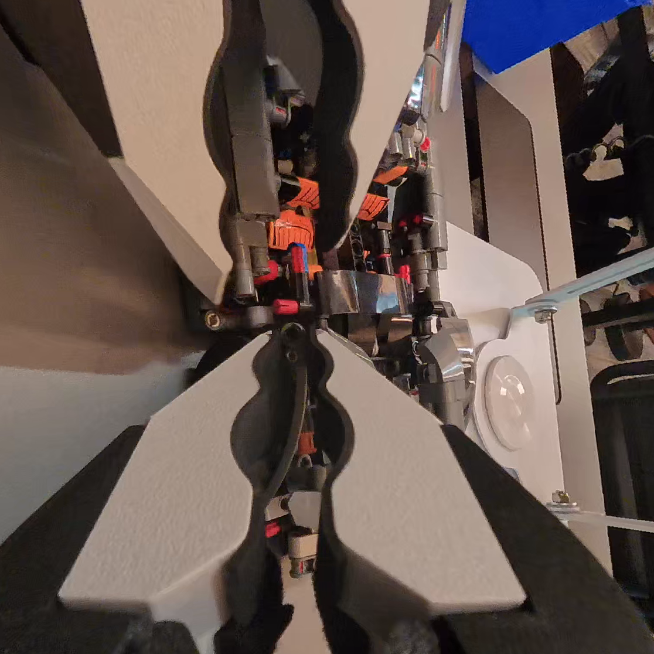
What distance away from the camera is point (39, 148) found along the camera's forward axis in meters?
0.156

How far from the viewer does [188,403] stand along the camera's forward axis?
97 mm

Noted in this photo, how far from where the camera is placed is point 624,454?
1.034 meters

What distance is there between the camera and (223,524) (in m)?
0.069

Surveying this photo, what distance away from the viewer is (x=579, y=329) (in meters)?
0.451

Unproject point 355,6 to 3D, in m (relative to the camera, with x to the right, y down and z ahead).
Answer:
(0.005, -0.065, 0.108)

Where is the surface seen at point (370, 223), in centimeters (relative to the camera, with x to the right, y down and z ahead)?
(1.7, -4.1, 20.9)

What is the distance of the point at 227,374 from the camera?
10.8 centimetres

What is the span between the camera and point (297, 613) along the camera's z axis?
18.0cm

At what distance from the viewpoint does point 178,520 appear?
7.0cm

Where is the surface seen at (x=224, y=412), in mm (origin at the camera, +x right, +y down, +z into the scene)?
(-22, 19, 95)

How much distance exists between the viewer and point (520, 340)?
35.1 centimetres
